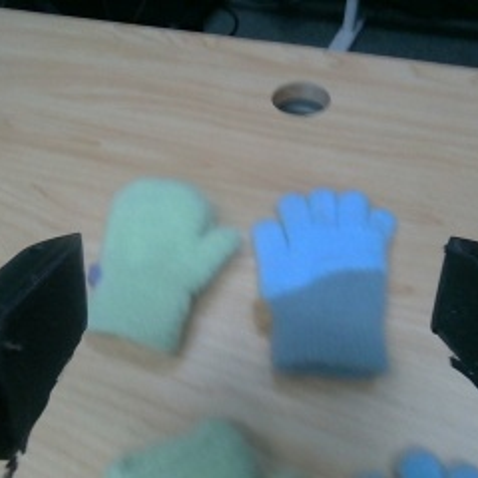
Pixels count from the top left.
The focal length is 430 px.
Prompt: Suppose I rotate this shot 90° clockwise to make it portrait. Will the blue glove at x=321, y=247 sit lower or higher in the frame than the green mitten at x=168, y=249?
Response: Lower.

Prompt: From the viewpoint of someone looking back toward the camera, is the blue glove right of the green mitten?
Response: No.

